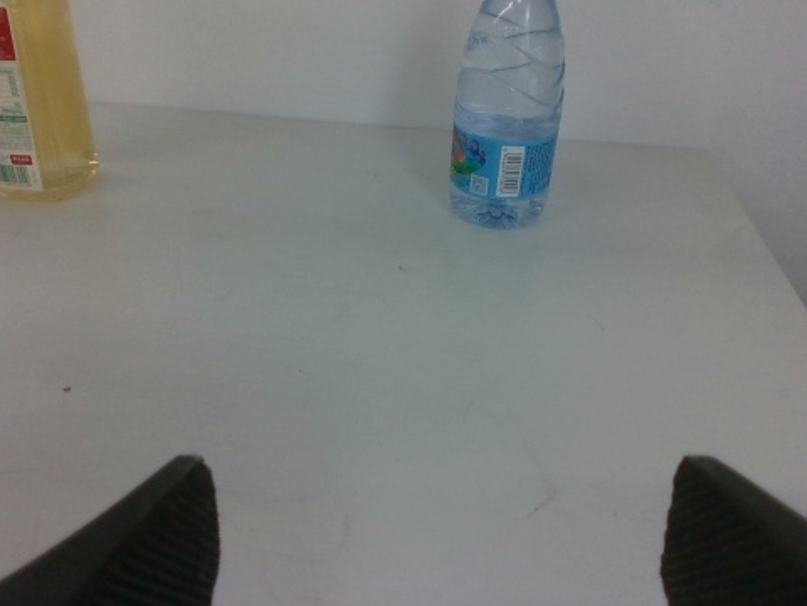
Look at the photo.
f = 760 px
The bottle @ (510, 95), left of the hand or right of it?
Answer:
Right
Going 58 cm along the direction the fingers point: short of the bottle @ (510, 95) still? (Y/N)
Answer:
N
